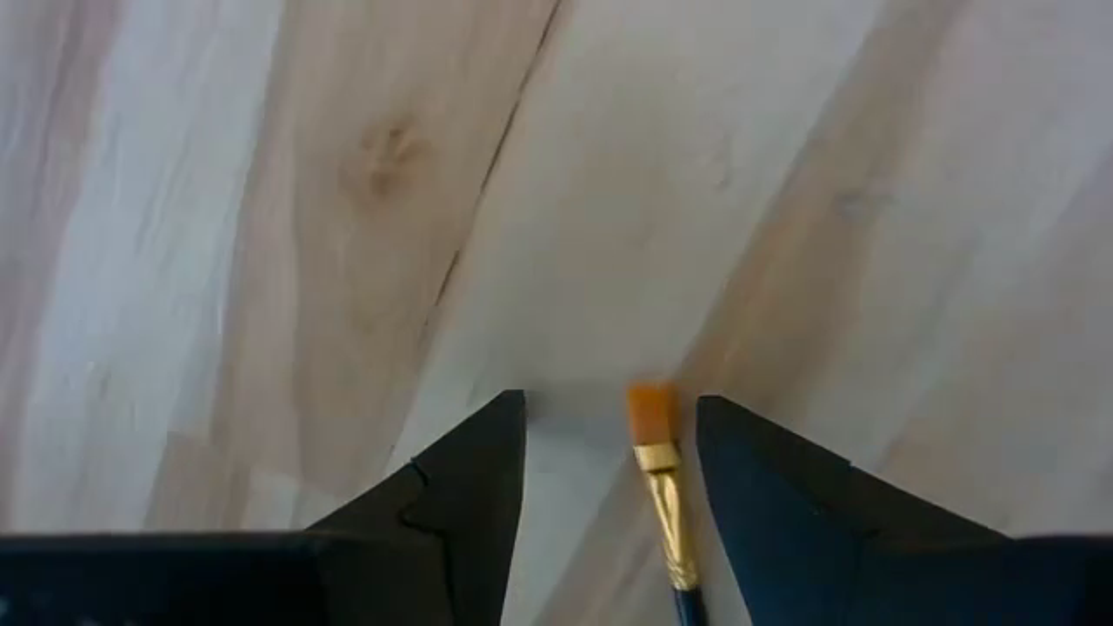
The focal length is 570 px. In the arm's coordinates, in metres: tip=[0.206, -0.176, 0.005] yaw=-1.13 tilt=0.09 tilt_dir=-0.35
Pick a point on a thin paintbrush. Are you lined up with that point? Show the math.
Thin paintbrush: pixel (658, 479)
Where the gripper would land: (611, 410)
Offset right in the image ≈ 0.009 m
Offset up in the image ≈ -0.013 m
Image right, in the arm's axes = (cos(yaw), sin(yaw)) = (cos(-1.13), sin(-1.13)) = (0.427, -0.904)
Image up, in the arm's axes = (-sin(yaw), cos(yaw)) = (0.904, 0.427)
Move = offset right × image right + offset up × image up = 0.009 × (0.427, -0.904) + (-0.013) × (0.904, 0.427) = (-0.008, -0.014) m
New position = tip + move = (0.206, -0.176) + (-0.008, -0.014) = (0.198, -0.190) m
Distance to move = √((-0.008)² + (-0.014)²) = 0.016 m
Lined up (within 0.02 m)? 0.016 < 0.02, so yes
